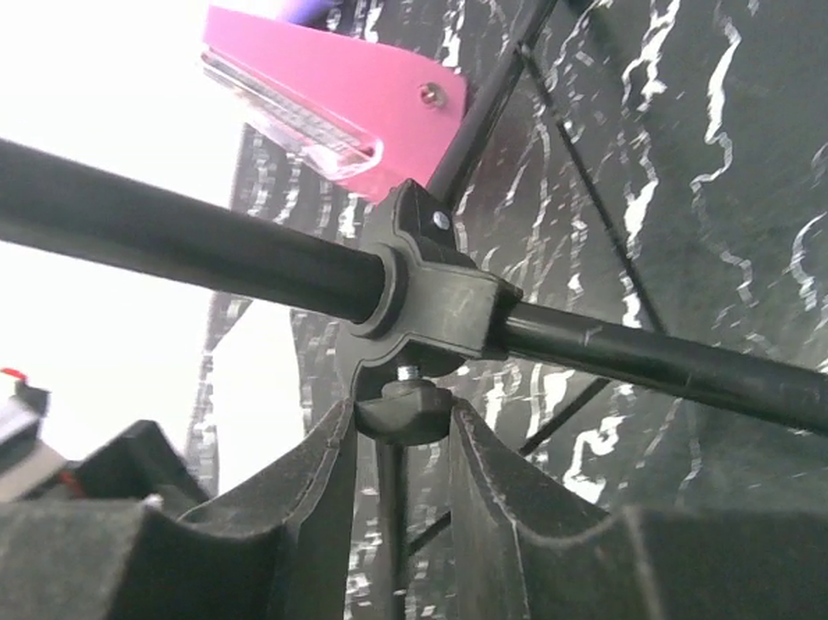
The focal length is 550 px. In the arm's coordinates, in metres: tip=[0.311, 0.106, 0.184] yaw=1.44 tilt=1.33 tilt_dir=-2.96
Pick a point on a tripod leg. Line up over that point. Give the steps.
Tripod leg: pixel (391, 501)
Spot straight below the gripper: (693, 454)
Offset right in the image ≈ -0.062 m
Offset up in the image ≈ -0.021 m
Image right, in the arm's axes = (cos(yaw), sin(yaw)) = (cos(1.44), sin(1.44)) = (0.130, 0.991)
Image up, in the arm's axes = (-sin(yaw), cos(yaw)) = (-0.991, 0.130)
Move = offset right × image right + offset up × image up = -0.062 × (0.130, 0.991) + (-0.021) × (-0.991, 0.130) = (0.013, -0.064) m
New position = tip + move = (0.311, 0.106) + (0.013, -0.064) = (0.324, 0.042) m
Distance to move = √(0.013² + (-0.064)²) = 0.065 m
Lined up before moving (within 0.02 m)? 0.065 ≥ 0.02, so no
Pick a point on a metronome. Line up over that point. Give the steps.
Metronome: pixel (368, 111)
Spot straight below the gripper: (693, 454)
Offset right in the image ≈ -0.152 m
Offset up in the image ≈ 0.248 m
Image right, in the arm's axes = (cos(yaw), sin(yaw)) = (cos(1.44), sin(1.44)) = (0.130, 0.991)
Image up, in the arm's axes = (-sin(yaw), cos(yaw)) = (-0.991, 0.130)
Move = offset right × image right + offset up × image up = -0.152 × (0.130, 0.991) + 0.248 × (-0.991, 0.130) = (-0.266, -0.118) m
New position = tip + move = (0.311, 0.106) + (-0.266, -0.118) = (0.045, -0.012) m
Distance to move = √((-0.266)² + (-0.118)²) = 0.291 m
Lined up before moving (within 0.02 m)? 0.291 ≥ 0.02, so no
